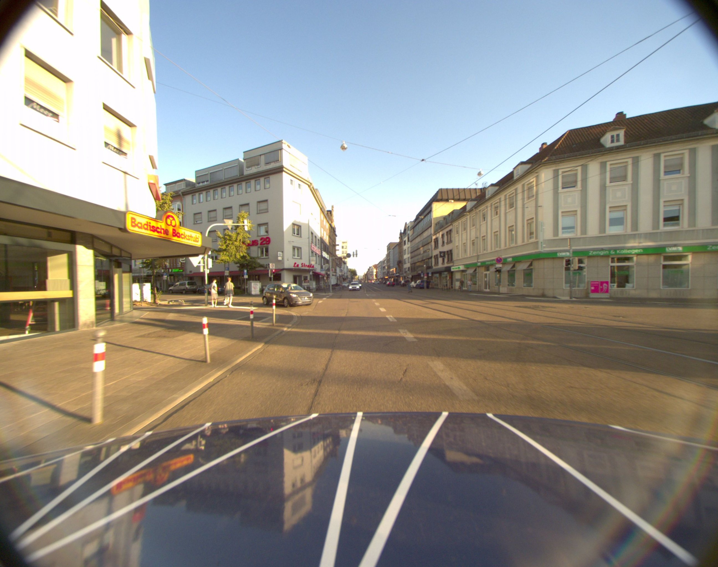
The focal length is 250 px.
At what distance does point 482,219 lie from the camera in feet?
105

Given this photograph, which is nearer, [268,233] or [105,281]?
[105,281]

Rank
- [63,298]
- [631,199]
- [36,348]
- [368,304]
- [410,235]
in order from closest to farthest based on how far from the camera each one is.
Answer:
[36,348], [63,298], [368,304], [631,199], [410,235]

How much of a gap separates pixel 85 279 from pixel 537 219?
28.2 meters

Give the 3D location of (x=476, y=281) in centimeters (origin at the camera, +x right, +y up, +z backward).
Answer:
(1629, 72, -3547)

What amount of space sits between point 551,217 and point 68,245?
27930 millimetres

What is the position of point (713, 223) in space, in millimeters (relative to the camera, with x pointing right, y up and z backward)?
(24267, 4330, -17341)

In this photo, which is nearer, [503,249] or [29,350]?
[29,350]

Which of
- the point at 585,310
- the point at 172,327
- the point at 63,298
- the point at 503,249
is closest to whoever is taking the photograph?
the point at 63,298

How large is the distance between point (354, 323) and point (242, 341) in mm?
4041

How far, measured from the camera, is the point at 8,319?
27.8 ft

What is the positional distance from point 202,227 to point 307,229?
17.5 m

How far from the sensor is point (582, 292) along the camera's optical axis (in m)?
20.3

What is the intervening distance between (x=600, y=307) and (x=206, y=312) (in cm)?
2088

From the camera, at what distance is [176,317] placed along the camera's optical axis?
35.1ft

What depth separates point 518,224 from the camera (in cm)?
2462

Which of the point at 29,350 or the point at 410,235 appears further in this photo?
the point at 410,235

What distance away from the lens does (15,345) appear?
5.53 metres

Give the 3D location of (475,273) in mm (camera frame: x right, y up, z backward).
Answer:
(16229, 1743, -35496)

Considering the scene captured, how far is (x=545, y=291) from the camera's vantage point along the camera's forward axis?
69.8 feet

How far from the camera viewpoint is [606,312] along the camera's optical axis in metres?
11.1

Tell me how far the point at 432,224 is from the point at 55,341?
2157 inches

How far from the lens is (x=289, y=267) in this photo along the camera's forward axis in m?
33.3
